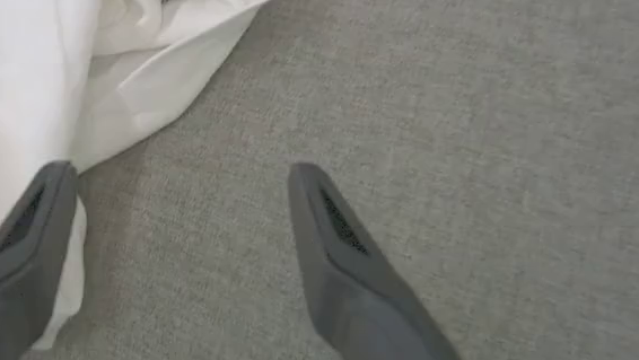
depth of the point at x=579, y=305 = 17.7 cm.
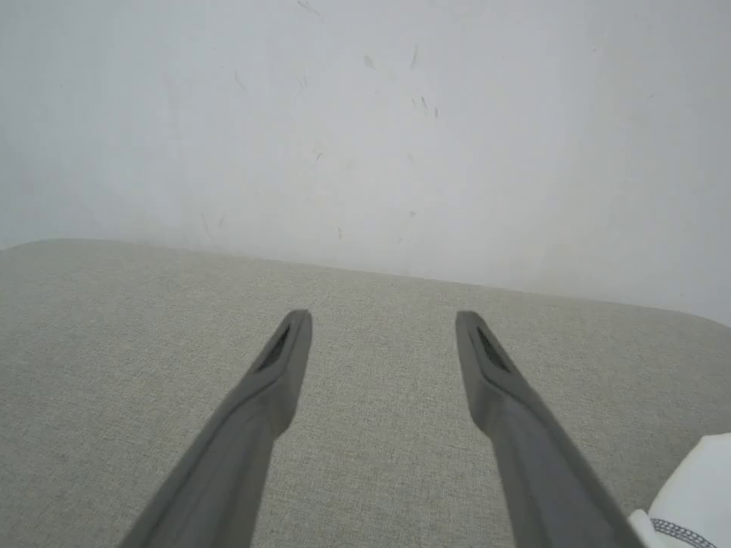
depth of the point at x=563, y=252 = 56.8 cm.
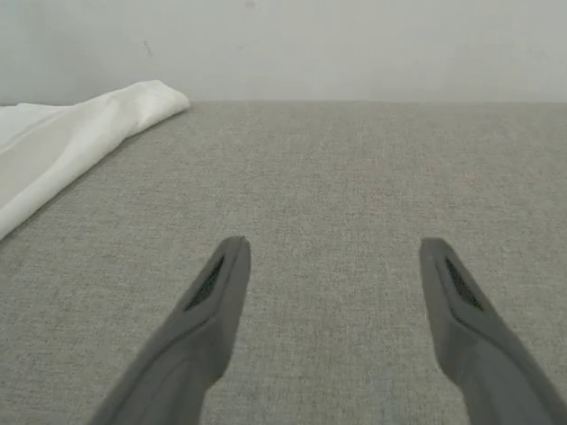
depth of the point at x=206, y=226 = 24.6 cm.
